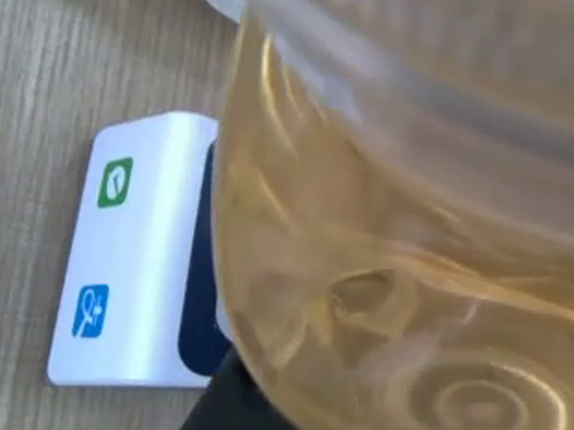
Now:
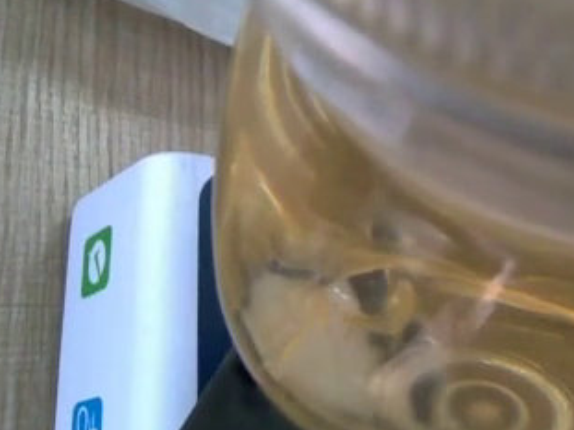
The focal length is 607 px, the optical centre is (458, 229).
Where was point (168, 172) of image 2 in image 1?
[186, 129]
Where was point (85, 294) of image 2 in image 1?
[102, 205]
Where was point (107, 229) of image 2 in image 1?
[129, 159]
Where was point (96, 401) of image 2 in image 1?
[103, 287]
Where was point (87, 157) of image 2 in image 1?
[111, 93]
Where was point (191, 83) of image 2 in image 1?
[200, 45]
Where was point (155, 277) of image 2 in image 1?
[165, 206]
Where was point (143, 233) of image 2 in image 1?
[159, 172]
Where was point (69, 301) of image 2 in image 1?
[84, 207]
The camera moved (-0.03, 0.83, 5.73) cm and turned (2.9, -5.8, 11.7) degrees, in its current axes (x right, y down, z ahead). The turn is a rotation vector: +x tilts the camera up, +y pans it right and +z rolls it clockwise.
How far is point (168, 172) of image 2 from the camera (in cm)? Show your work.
Match in image 1: (186, 129)
Lens distortion: small
Corrected for the turn = (186, 129) rotated by (-2.9, 5.8, -11.7) degrees = (247, 212)
Disparity in x = 247 - 168 = 79 px
Pixels from centre = 247 - 458 = -211 px
Depth = (focal length × move right - pixels from centre × move ahead) / disparity = (607 × (-0.03) - (-211) × 5.73) / 79 = (-18.21 - (-1209.03)) / 79 = 1190.82 / 79 = 15.1 cm
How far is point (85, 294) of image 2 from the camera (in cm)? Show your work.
Match in image 1: (102, 205)
Lens distortion: small
Corrected for the turn = (102, 205) rotated by (-2.9, 5.8, -11.7) degrees = (185, 299)
Disparity in x = 185 - 85 = 100 px
Pixels from centre = 185 - 458 = -273 px
Depth = (focal length × move right - pixels from centre × move ahead) / disparity = (607 × (-0.03) - (-273) × 5.73) / 100 = (-18.21 - (-1564.29)) / 100 = 1546.08 / 100 = 15.5 cm
